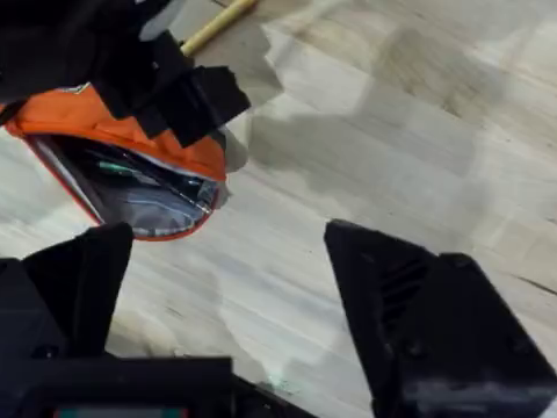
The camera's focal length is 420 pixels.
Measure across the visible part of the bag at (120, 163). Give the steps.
Real span ≈ 19.3 cm
Edge pixels: (6, 122), (216, 199)
Span in pixels = √((216 − 6)² + (199 − 122)²) = 224 px
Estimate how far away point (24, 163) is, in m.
0.487
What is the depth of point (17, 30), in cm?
14.6
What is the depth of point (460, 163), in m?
0.378
